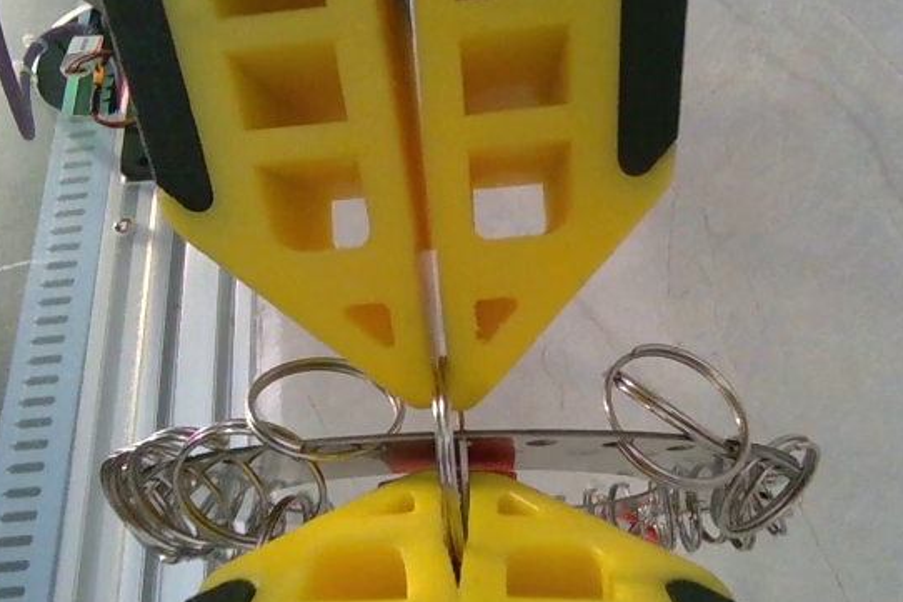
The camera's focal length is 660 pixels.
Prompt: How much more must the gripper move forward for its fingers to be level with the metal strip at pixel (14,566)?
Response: 14 cm in the pointing direction.

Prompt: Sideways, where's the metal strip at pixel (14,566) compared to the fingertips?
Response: About 21 cm to the left, I think.

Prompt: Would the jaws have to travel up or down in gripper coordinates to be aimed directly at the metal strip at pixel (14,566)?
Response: Go down.

